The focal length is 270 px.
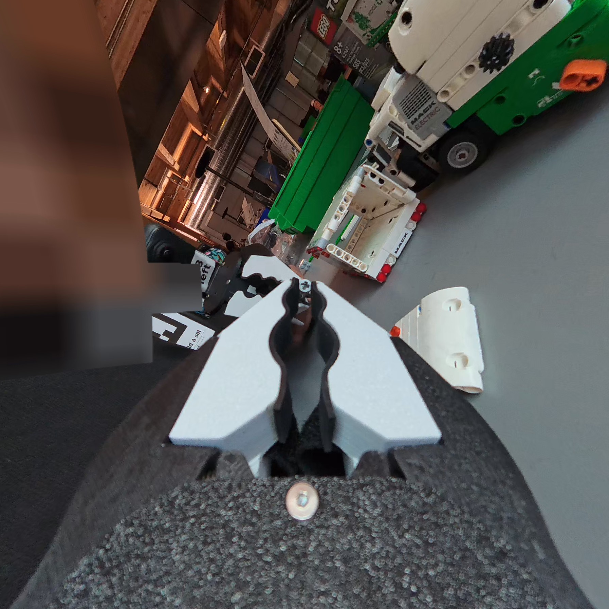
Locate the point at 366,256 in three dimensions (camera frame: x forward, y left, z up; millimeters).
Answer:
(256, -58, 44)

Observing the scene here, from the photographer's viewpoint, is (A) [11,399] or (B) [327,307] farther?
(A) [11,399]

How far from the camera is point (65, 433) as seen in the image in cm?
19.1

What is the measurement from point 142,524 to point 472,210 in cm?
21.4

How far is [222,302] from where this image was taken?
27.3cm

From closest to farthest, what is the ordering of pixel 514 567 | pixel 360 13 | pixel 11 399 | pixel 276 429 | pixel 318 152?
pixel 514 567, pixel 276 429, pixel 11 399, pixel 360 13, pixel 318 152

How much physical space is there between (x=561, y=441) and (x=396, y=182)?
20.6 centimetres

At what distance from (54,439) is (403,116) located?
320 mm

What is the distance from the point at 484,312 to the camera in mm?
134

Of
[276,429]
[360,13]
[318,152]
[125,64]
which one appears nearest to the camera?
[276,429]

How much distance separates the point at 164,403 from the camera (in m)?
0.072

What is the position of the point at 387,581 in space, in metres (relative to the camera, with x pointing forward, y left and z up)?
(0.039, -0.012, -0.041)

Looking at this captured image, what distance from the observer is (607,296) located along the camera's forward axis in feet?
0.308

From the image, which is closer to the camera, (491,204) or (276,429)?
(276,429)

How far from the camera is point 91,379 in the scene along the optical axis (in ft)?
0.734

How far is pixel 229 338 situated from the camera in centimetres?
9.5

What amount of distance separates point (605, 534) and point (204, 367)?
11.8 centimetres

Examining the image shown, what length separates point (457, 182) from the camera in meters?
0.209

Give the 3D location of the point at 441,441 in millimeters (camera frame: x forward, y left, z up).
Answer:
(62, -32, -32)

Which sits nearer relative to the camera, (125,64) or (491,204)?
(491,204)

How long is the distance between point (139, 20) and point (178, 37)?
1.323ft

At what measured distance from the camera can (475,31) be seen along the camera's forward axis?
131 mm
